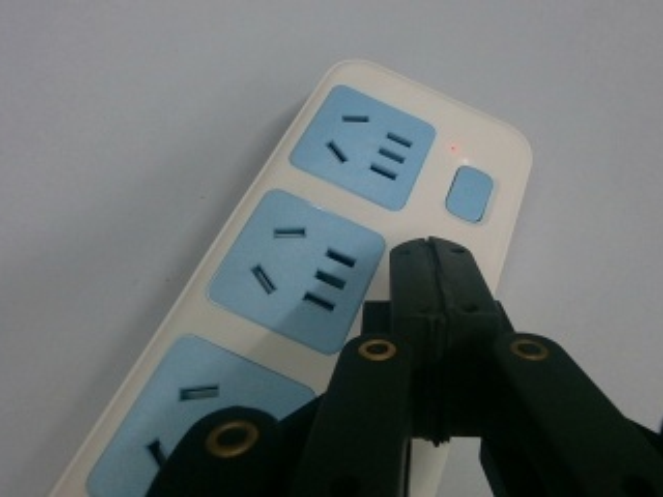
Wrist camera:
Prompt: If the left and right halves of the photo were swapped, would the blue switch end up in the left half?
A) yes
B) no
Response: A

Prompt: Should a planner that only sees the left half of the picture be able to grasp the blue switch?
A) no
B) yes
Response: A

